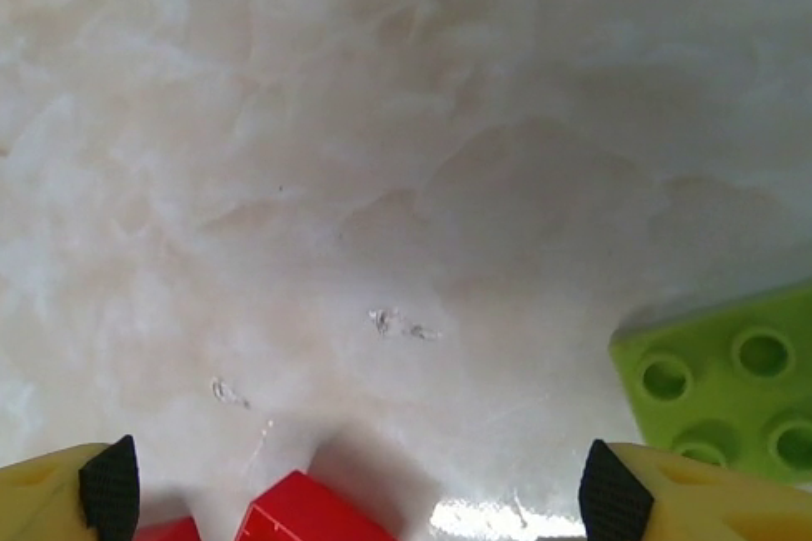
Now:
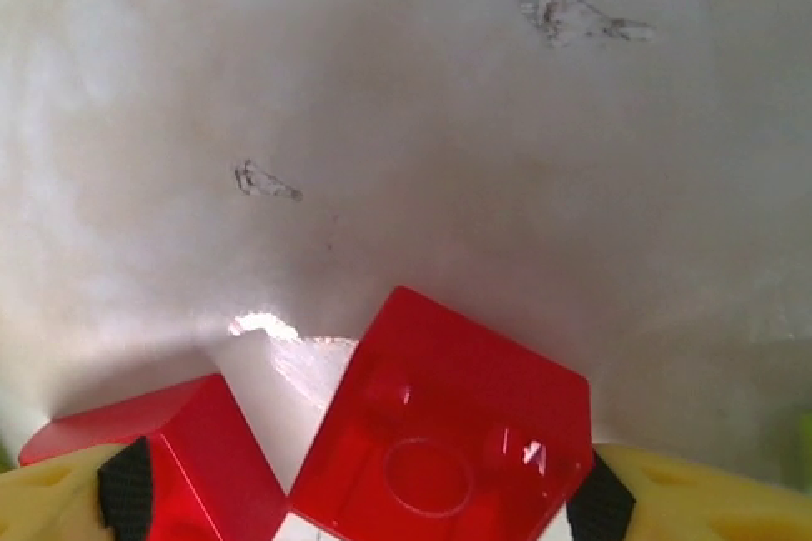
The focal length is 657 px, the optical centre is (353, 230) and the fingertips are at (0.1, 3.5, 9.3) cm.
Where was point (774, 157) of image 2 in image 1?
[500, 412]
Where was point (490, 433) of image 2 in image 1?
out of view
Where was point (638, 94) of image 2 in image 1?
[429, 368]
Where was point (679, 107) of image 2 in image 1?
[450, 378]
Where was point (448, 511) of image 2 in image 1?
out of view
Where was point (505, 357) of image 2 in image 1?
[351, 524]
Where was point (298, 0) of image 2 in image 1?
[254, 293]
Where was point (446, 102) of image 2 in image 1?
[330, 359]
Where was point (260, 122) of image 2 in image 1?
[230, 357]
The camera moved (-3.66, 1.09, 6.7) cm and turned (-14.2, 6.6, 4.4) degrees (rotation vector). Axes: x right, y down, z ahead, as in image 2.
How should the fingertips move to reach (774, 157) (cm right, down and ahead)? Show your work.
In image 1: (500, 412)
Lens distortion: small
Corrected for the turn = (500, 412) rotated by (14.2, -6.6, -4.4) degrees = (425, 235)
Shift in x = 425 - 774 = -349 px
Pixels from centre = 425 - 353 = 72 px
Depth = (focal length · move right - pixels from centre · move ahead) / shift = (657 · (-3.66) - 72 · 6.7) / (-349) = (-2404.62 - 482.4) / (-349) = -2887.02 / (-349) = 8.3 cm
Right of the camera = (x - centre x) · depth / focal length = (774 - 353) · 8.3 / 657 = 5.3 cm
Down from the camera = (y - centre y) · depth / focal length = (157 - 230) · 8.3 / 657 = -0.9 cm
From the fingertips = (right, down, depth) - fingertips = (5.3, -0.9, 8.3) - (0.1, 3.5, 9.3) = (5.2, -4.4, -1.0) cm
Between the fingers? no
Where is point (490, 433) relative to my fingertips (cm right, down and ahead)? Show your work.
In image 1: out of view, so can't triangulate
Depth by eye ≈ 8.4 cm
Right of the camera = (x - centre x) · depth / focal length = (490 - 353) · 8.4 / 657 = 1.8 cm
Down from the camera = (y - centre y) · depth / focal length = (433 - 230) · 8.4 / 657 = 2.6 cm
From the fingertips = (right, down, depth) - fingertips = (1.8, 2.6, 8.4) - (0.1, 3.5, 9.3) = (1.7, -0.9, -0.9) cm
Between the fingers? maybe
